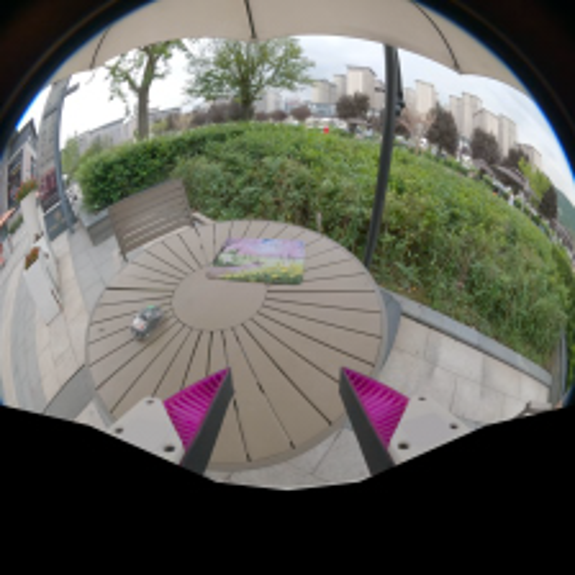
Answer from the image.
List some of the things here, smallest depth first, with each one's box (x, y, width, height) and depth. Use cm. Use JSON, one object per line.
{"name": "small toy car", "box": [131, 305, 31, 34], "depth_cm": 43.9}
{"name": "colorful placemat", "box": [208, 239, 97, 46], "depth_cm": 65.6}
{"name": "brown slatted chair", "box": [108, 180, 87, 79], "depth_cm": 103.6}

